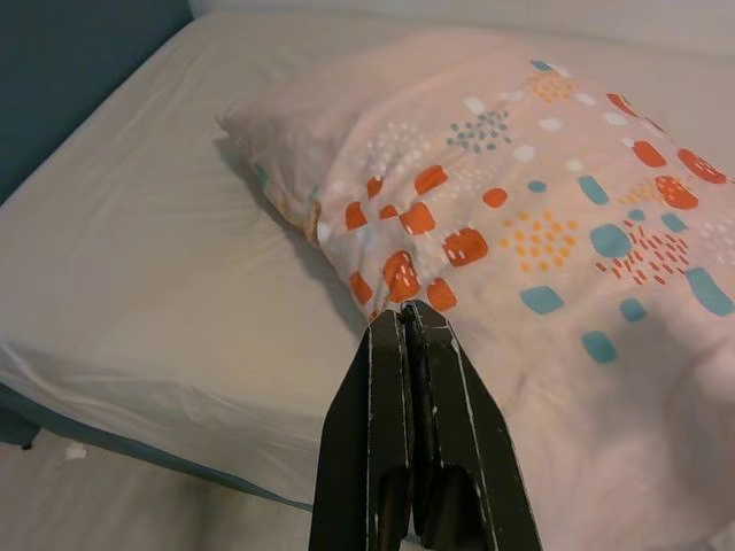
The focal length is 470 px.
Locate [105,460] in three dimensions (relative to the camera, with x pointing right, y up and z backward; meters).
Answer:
(-0.460, -0.324, -0.810)

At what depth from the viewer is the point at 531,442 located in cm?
29.7

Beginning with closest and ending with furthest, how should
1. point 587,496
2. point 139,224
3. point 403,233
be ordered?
1. point 587,496
2. point 403,233
3. point 139,224

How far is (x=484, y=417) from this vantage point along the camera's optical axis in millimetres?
72

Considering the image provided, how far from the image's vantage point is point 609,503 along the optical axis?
0.277 metres

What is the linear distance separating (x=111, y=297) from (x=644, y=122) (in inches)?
22.93

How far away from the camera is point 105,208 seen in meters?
0.622

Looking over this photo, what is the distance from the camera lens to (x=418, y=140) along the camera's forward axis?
0.416m

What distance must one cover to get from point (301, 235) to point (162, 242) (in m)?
0.177

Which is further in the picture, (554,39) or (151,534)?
(554,39)

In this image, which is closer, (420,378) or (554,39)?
(420,378)

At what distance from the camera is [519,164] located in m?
0.386

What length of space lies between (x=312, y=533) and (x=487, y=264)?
305 mm

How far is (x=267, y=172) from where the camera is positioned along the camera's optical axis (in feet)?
1.748

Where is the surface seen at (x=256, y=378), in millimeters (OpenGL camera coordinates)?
(-111, -102, -458)

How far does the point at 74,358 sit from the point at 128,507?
42.4cm

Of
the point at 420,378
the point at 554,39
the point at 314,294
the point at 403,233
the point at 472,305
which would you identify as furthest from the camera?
the point at 554,39

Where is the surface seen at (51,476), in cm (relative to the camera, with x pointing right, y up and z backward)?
(-54.1, -34.4, -79.3)

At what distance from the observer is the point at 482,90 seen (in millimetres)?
440

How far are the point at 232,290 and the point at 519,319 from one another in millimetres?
324

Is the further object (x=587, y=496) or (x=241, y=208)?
(x=241, y=208)

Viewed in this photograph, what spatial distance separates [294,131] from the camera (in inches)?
19.18

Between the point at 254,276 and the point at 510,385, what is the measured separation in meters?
0.322
